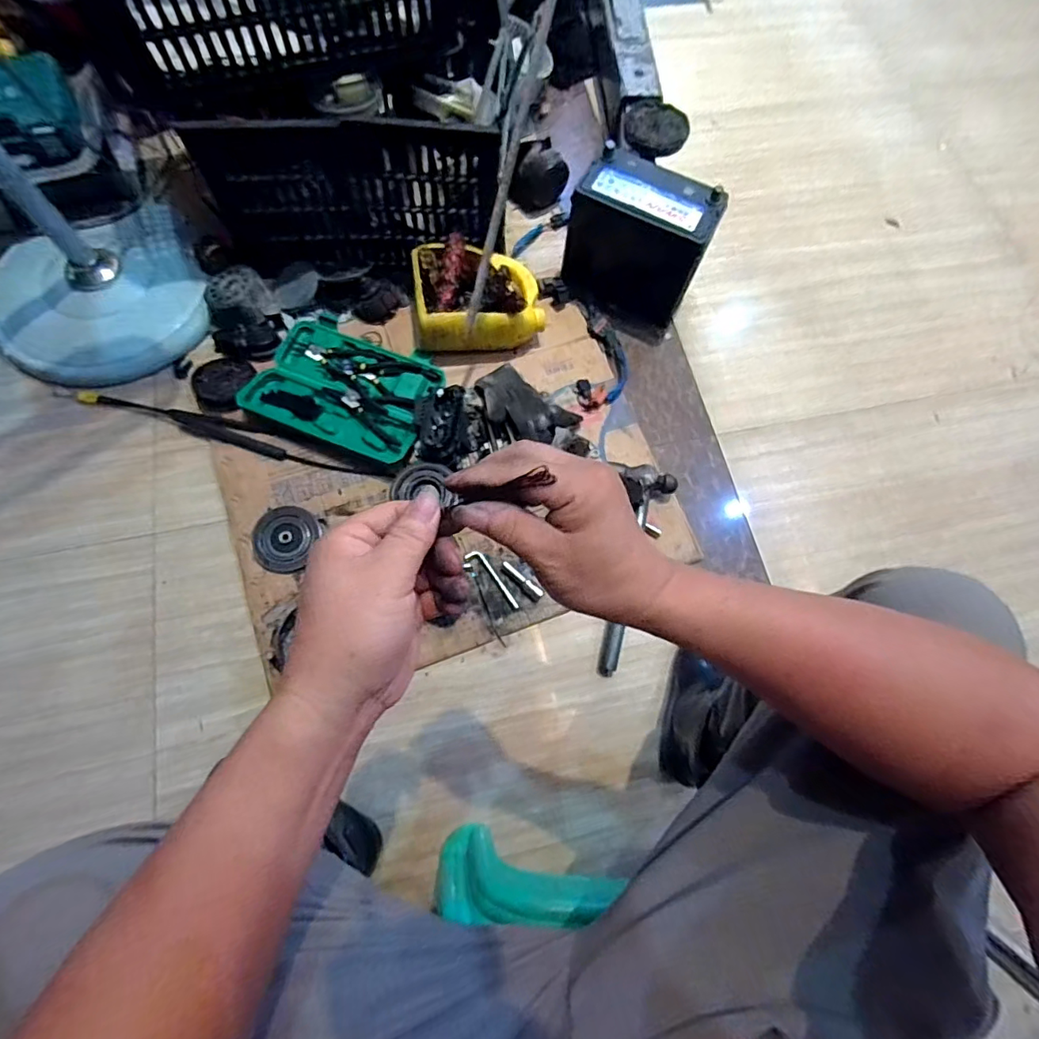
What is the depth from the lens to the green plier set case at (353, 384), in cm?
87.7
